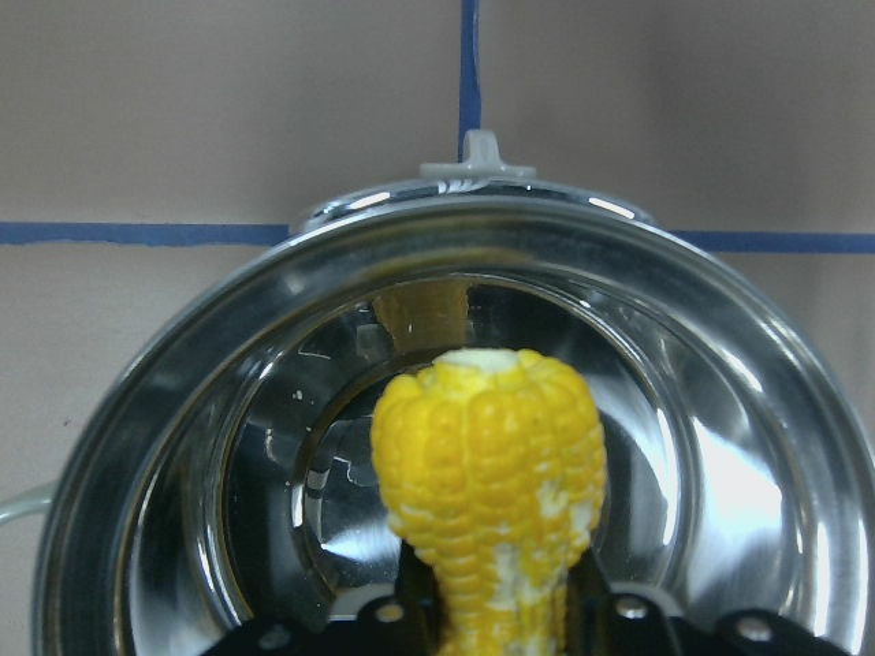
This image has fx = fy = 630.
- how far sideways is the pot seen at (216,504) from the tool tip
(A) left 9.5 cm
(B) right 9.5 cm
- (A) left 9.5 cm
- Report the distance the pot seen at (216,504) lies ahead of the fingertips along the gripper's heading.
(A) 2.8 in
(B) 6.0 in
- (A) 2.8 in
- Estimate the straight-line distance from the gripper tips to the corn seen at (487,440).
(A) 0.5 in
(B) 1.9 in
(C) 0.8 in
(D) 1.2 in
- (B) 1.9 in
